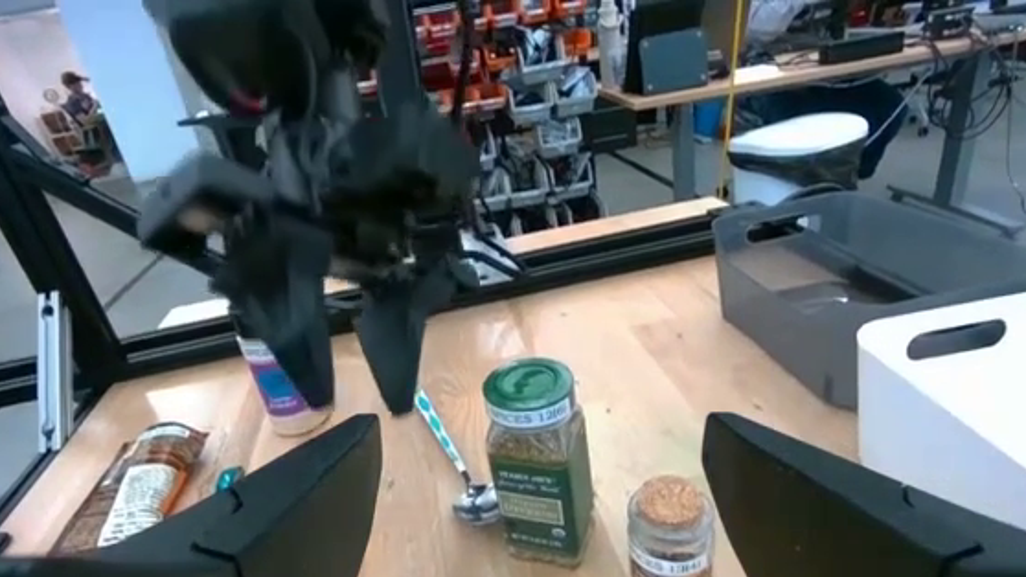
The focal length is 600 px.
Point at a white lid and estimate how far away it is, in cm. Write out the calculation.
Position in the image: (800, 136)
Edge pixels: (732, 154), (865, 120)
Size in pixels = √((865 - 732)² + (154 - 120)²) = 137 px
Real size ≈ 44.4 cm
Distance = focal length · real size / size in pixels = 600 · 44.4 / 137 = 194.5 cm
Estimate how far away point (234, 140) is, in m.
3.32
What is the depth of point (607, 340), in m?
0.53
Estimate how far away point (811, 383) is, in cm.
41.0
